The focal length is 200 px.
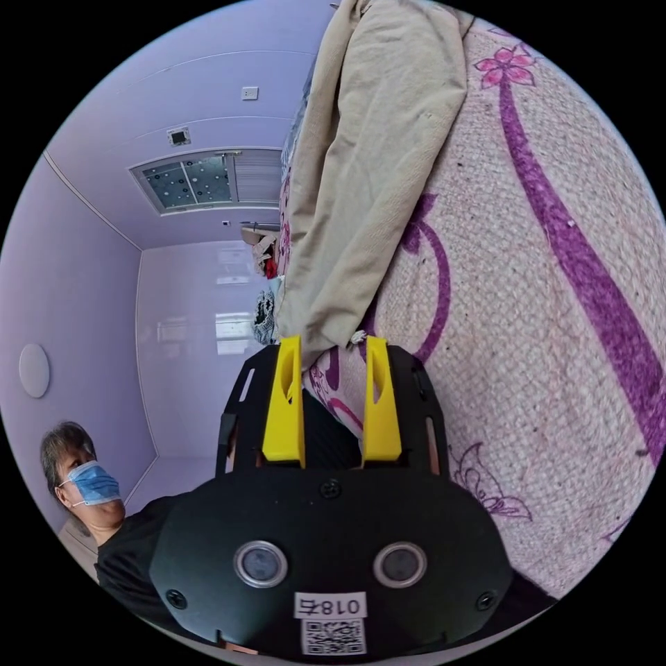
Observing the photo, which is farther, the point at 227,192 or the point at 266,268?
the point at 266,268

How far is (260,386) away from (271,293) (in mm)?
634

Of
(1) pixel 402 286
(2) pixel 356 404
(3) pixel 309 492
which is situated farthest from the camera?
(2) pixel 356 404

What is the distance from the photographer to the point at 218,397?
197.8cm

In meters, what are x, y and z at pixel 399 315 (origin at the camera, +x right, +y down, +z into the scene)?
(0.040, -0.014, 0.110)

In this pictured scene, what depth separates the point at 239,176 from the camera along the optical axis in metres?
1.07

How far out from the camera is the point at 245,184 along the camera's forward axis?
3.867 ft

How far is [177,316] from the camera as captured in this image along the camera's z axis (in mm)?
1819

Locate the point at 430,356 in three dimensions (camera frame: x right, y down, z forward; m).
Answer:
(0.048, 0.008, 0.088)

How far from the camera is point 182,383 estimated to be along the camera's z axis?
185.0 centimetres

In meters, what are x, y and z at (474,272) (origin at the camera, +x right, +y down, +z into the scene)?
(0.055, -0.026, 0.062)

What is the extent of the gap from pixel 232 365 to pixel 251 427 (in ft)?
7.38

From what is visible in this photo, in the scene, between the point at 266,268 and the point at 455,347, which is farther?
the point at 266,268

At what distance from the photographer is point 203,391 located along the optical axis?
6.307 feet

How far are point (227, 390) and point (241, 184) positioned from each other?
203.9cm

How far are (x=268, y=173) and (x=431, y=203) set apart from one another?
1646 millimetres

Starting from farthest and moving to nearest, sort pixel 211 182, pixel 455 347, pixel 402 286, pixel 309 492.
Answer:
1. pixel 211 182
2. pixel 402 286
3. pixel 455 347
4. pixel 309 492

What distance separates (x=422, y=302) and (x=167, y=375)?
2638 mm

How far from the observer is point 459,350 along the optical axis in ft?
0.23

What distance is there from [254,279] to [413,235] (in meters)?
2.28

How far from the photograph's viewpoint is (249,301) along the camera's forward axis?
206.6 centimetres

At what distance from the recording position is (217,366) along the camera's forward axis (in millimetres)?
1972

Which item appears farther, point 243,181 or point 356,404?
point 243,181
